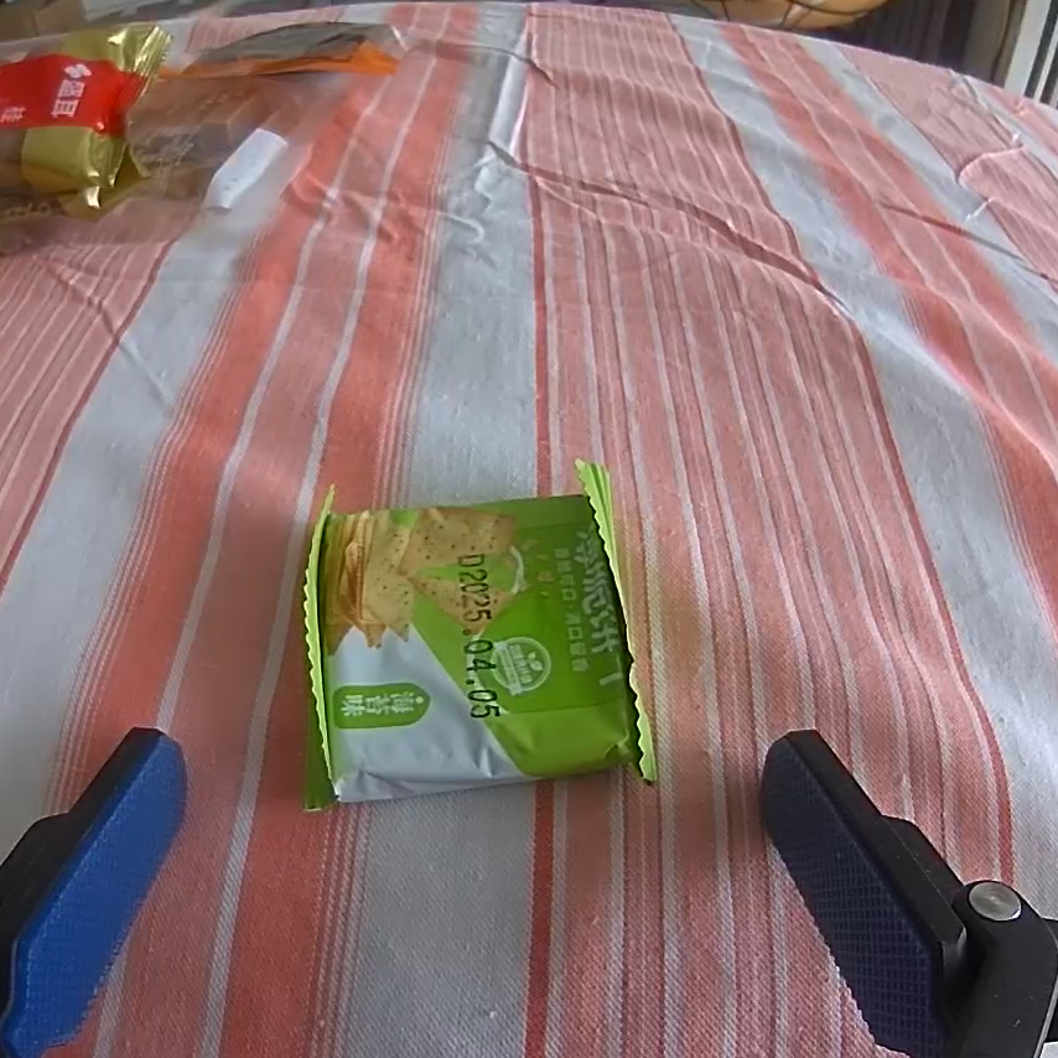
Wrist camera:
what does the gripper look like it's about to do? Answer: pick up the snack packet
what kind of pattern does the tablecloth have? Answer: it has red, pink and whitish stripes of different widths.
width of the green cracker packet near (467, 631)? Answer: Approximately 4.9 centimetres.
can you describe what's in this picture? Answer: a gripper with two blue-padded jaws is over a table with a striped cloth, with a small green and white cracker packet in front of it and some other snack packaging at the far left.
